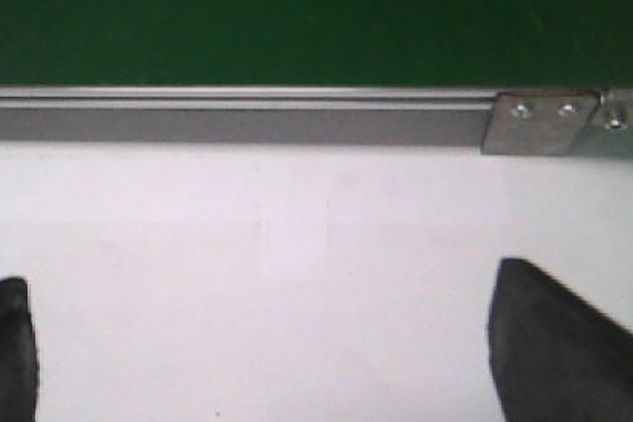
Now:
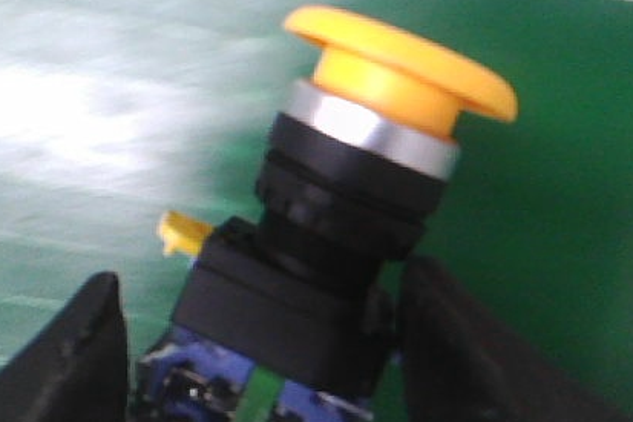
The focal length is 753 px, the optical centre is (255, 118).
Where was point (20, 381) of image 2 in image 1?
on the gripper
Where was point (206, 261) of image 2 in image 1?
moved
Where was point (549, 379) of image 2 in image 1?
on the gripper
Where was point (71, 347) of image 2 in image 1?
on the gripper
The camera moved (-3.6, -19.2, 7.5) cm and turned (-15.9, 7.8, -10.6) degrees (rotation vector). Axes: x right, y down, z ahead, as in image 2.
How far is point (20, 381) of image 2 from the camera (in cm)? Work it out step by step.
Same point in image 1: it moves with the camera, so can't triangulate
Depth ~ 8.3 cm
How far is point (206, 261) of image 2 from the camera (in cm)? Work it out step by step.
Same point in image 1: it moved, so can't triangulate
Depth ~ 10.8 cm
